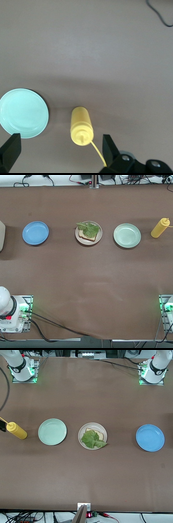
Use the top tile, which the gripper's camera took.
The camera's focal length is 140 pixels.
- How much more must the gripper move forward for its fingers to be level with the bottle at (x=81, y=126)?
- 20.6 cm.
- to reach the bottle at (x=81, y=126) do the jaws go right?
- Yes.
